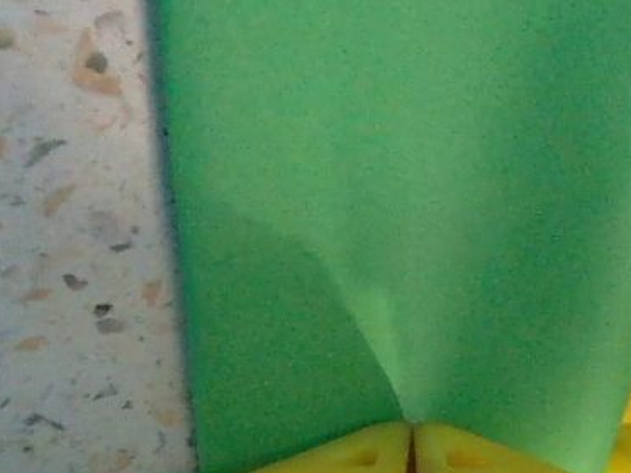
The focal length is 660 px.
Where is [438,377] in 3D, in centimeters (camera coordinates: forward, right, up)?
(9.1, 1.7, -2.0)

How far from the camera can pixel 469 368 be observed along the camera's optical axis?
9.4cm

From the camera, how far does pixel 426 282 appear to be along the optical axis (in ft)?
0.284

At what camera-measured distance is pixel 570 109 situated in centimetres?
9.1

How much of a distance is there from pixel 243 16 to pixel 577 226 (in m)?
0.059

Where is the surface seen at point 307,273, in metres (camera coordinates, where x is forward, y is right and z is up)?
(0.079, -0.001, -0.004)

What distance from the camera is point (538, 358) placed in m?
0.099

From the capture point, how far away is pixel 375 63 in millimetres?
76

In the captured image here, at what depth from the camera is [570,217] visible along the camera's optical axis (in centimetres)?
9.6

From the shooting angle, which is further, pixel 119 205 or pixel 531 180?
pixel 531 180

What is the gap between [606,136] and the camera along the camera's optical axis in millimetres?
95

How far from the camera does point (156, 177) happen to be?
0.070 metres

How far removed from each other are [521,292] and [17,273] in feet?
0.212

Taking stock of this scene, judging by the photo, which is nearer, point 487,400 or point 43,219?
point 43,219

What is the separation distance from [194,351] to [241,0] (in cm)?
3.8

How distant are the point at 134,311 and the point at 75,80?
24 millimetres

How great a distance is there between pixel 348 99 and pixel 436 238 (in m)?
0.022

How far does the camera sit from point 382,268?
3.27 inches

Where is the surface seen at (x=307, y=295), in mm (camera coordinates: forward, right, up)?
(79, -1, -7)

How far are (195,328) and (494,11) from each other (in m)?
0.053
